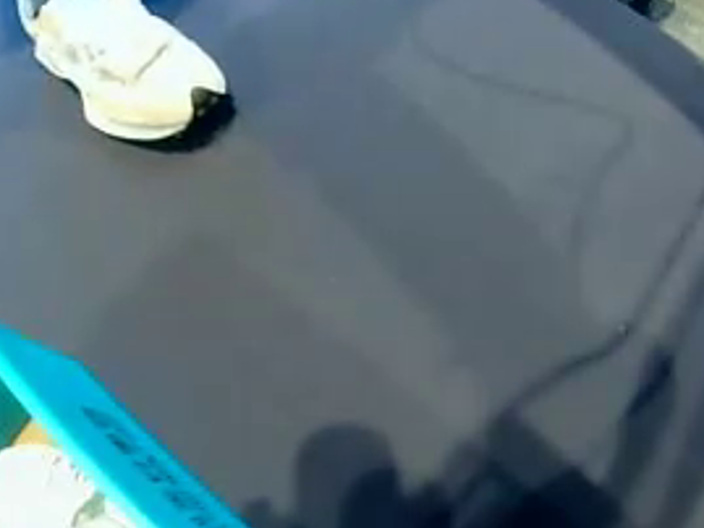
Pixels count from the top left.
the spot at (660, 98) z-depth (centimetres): 47.6
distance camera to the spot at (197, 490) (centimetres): 32.8
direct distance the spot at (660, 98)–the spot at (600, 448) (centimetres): 34.9
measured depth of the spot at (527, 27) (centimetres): 51.1
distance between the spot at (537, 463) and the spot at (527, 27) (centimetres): 41.5
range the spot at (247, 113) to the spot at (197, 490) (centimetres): 31.7
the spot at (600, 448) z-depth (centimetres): 35.4
